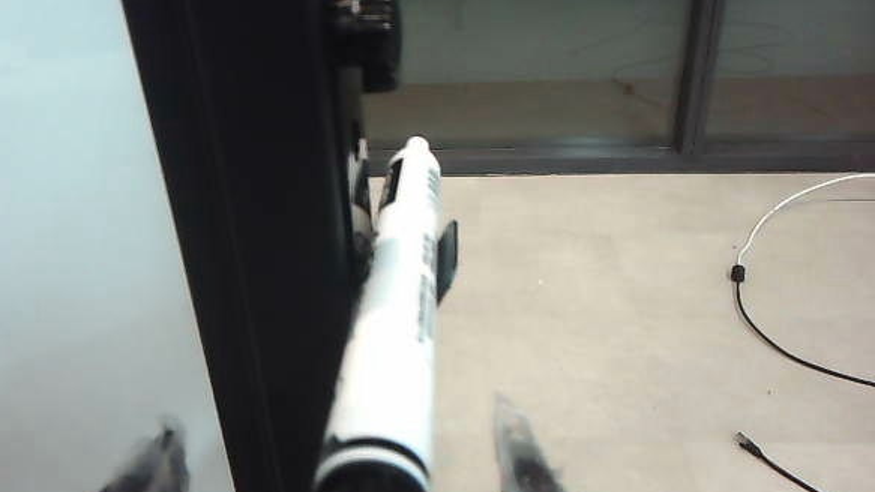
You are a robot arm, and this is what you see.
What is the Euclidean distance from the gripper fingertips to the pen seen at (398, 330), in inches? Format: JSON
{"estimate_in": 0.9}
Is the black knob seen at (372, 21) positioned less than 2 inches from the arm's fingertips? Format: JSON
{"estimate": false}
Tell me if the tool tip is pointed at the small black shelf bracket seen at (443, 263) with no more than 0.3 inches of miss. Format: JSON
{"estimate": false}
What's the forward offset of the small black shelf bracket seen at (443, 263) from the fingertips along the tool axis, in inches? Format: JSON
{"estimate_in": 2.1}
